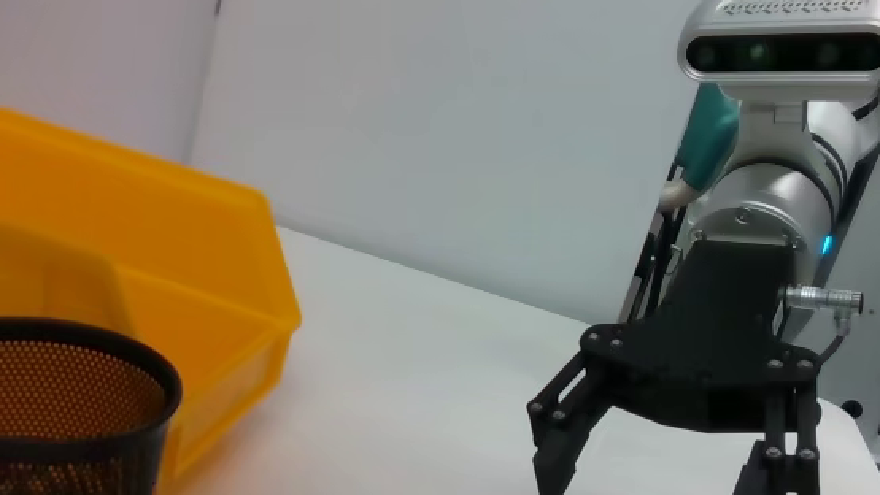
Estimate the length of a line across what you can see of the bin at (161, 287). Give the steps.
Physical size ≈ 19.4 cm
Edges: (27, 116), (248, 410)
Size in the image = sqrt((248 - 27)^2 + (410 - 116)^2) = 368 px
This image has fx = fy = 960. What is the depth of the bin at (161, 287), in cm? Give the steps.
Distance = focal length * physical size / size in the image = 960 * 19.4 / 368 = 50.6 cm
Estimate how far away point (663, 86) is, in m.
0.787
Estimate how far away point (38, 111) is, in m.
0.610
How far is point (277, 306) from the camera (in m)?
0.500
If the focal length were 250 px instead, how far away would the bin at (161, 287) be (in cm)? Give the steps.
Distance = focal length * physical size / size in the image = 250 * 19.4 / 368 = 13.2 cm
